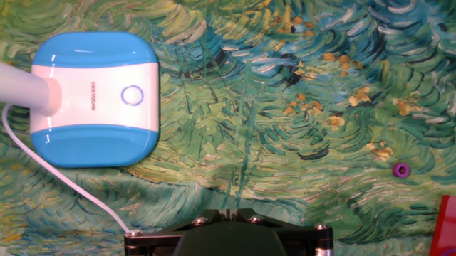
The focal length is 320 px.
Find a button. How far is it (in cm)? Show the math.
Location: (132, 92)
Endpoints: (122, 95), (143, 95)
Size in the image = 143 - 122 = 21 px
True size ~ 2.6 cm
Depth = focal length * true size / size in the image = 320 * 2.6 / 21 = 39.6 cm
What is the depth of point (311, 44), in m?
0.443
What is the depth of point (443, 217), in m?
0.434
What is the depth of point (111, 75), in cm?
40.0
